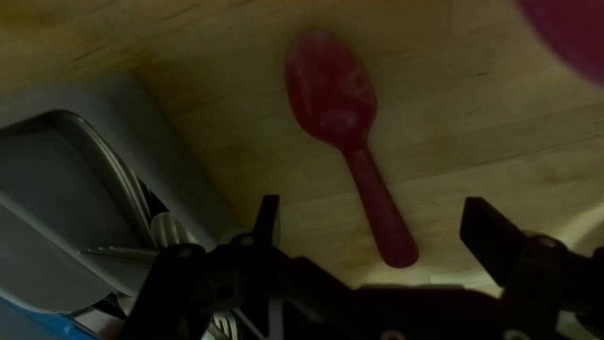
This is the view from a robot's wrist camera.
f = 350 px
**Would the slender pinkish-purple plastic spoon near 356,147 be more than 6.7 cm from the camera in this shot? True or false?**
True

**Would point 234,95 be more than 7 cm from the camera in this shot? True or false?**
True

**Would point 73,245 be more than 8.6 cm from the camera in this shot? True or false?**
True

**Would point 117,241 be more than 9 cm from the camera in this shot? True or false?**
True

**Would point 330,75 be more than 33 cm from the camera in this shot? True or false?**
False

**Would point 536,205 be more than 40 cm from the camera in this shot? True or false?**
False

